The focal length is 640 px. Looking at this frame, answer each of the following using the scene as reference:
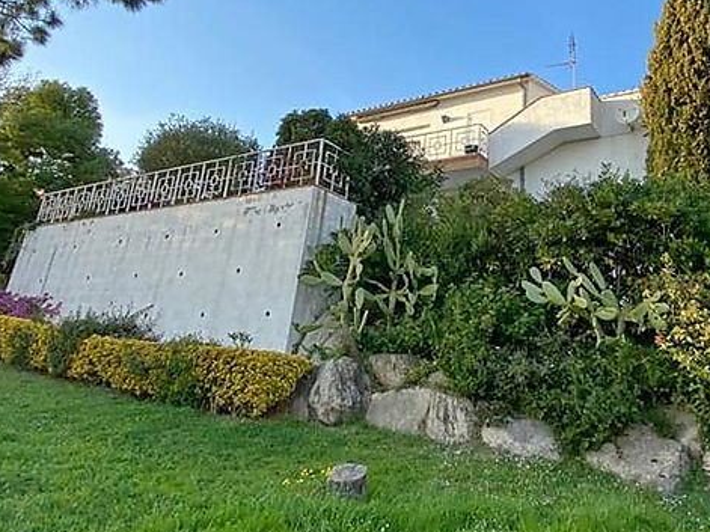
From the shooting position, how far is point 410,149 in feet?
50.3

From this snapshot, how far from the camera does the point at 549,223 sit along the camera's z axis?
28.5ft

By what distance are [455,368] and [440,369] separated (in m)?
0.31

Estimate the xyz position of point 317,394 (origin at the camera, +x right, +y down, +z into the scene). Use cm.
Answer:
(-45, 165, 899)

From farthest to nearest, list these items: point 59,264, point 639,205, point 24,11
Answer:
point 59,264, point 24,11, point 639,205

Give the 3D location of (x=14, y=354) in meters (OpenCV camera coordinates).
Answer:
(-6.40, 1.57, 13.03)

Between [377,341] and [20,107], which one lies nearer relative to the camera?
[377,341]

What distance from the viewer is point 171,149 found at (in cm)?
1791

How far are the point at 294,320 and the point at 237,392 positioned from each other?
1.81m

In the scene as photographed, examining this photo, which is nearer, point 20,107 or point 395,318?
point 395,318

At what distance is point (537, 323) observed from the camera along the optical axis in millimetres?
8278

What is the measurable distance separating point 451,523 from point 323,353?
5107mm

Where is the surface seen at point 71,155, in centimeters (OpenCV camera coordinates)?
(-867, -355, 2025)

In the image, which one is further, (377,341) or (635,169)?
(635,169)

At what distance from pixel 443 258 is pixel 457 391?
2352 millimetres

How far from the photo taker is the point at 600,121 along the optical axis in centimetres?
1735

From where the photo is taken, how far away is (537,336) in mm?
8168

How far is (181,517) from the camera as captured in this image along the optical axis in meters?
4.72

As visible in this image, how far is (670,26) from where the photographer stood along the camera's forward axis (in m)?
13.2

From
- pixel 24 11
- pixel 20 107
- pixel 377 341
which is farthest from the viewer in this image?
pixel 20 107

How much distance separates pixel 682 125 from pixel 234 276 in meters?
9.41

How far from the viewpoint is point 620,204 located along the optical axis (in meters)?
8.28

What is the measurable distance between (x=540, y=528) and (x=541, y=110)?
49.2 ft
